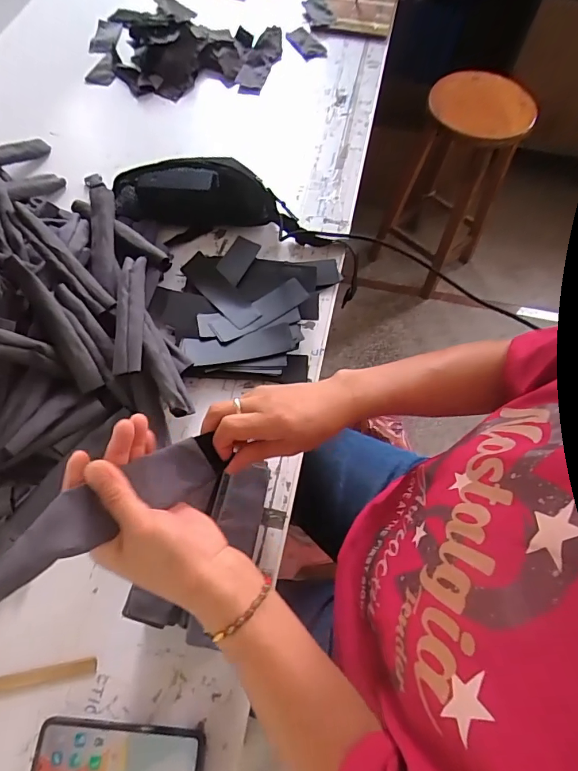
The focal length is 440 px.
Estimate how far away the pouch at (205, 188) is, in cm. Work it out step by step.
Edge pixels: (113, 192), (272, 192)
Physical size ≈ 26.6 cm
Size in pixels = 272 − 113 = 159 px
Depth = focal length × physical size / size in pixels = 440 × 26.6 / 159 = 73.6 cm
